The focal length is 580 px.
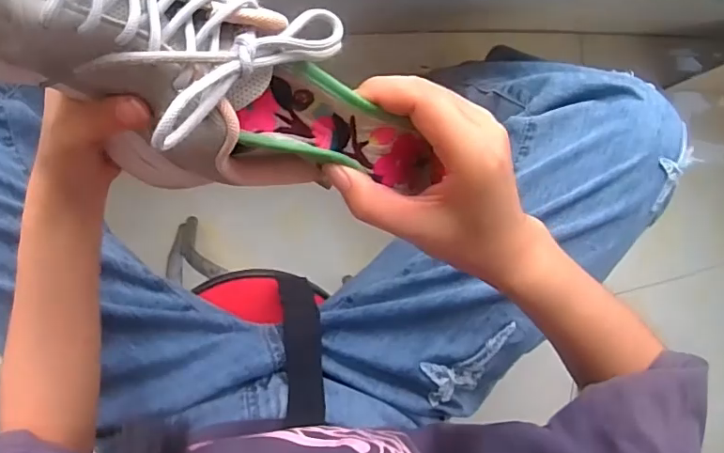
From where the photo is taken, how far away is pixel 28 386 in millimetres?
303

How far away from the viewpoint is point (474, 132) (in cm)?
23.8

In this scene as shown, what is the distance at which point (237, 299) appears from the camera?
591 millimetres

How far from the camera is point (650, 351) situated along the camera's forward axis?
12.61 inches

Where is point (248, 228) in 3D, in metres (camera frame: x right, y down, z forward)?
(-0.169, 0.003, 0.853)

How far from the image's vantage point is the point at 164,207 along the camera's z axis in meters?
0.76

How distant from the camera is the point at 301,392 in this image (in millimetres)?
426

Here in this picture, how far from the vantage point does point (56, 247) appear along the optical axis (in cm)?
29.1

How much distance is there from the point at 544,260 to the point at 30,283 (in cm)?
28.5

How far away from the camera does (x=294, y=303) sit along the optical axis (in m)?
0.51

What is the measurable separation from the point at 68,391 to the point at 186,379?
0.405 ft

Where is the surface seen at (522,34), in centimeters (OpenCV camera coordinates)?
(25.7, -27.3, 81.8)

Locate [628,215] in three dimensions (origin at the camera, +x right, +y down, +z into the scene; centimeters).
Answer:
(21.3, -0.2, 42.1)

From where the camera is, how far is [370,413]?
1.473ft
